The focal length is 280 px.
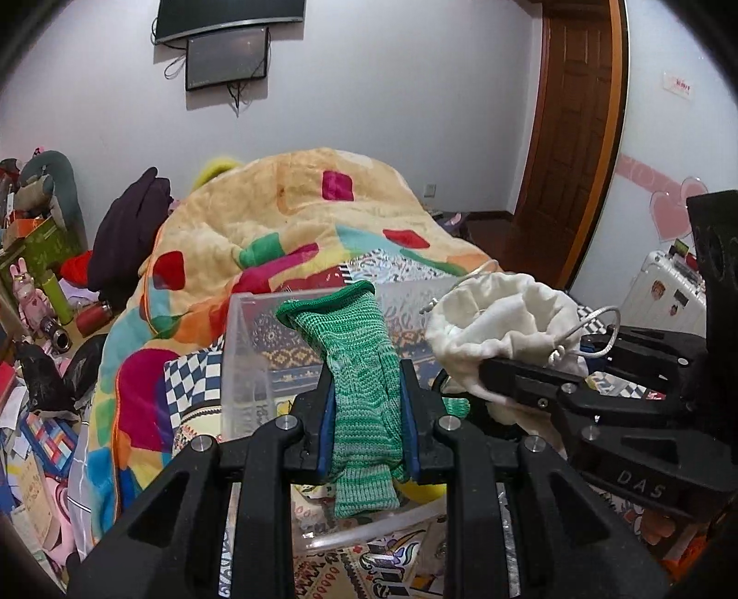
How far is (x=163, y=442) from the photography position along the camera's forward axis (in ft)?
0.880

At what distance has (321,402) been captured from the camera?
0.294ft

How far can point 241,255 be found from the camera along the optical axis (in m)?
0.541

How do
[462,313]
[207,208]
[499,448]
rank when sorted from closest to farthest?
[499,448] < [462,313] < [207,208]

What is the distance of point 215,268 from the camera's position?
525 millimetres

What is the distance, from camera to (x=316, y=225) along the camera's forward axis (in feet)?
1.758

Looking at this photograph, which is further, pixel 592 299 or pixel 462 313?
pixel 592 299

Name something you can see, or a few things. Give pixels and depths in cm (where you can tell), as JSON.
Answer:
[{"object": "green glove", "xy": [358, 369], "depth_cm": 11.2}, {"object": "knit sleeve", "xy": [365, 392], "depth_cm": 10.6}, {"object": "heaped blanket", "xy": [286, 217], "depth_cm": 60.5}, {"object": "drawstring pouch", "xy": [503, 318], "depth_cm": 13.4}, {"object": "clear box", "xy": [249, 364]}]

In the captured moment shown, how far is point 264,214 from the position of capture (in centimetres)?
61.0

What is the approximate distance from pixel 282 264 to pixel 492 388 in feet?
1.139

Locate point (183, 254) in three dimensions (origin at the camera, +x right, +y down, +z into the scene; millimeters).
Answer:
(-394, -92, 504)

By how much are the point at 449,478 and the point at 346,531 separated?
44 mm

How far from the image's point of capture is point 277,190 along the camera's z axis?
62.6 centimetres

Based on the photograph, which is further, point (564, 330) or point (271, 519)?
point (564, 330)

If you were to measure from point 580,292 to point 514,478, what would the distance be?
1.477 metres

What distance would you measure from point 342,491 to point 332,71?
1.607 meters

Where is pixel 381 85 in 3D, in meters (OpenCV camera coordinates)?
(0.062, -1.164, 1.231)

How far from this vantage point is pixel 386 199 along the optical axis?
749 millimetres
